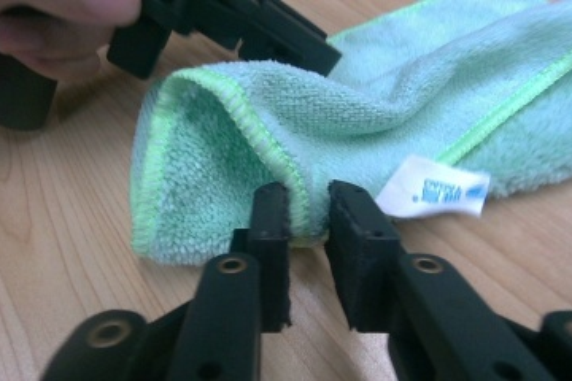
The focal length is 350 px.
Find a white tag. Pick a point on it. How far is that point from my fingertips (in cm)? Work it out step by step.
Where the fingertips would meet: pixel (306, 210), depth ≈ 11.2 cm
White tag: pixel (429, 188), depth ≈ 9.9 cm
Forward = object depth - fingertip depth = 9.9 - 11.2 = -1.3 cm
Right of the fingertips ≈ 3.4 cm
Down from the fingertips ≈ -0.7 cm
Distance = √(forward² + right² + down²) = √((-1.3)² + 3.4² + (-0.7)²) = 3.7 cm
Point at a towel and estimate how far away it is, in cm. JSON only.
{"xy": [469, 83], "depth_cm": 14.8}
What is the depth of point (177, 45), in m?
0.209
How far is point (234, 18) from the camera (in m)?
0.121
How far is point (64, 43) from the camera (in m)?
0.131
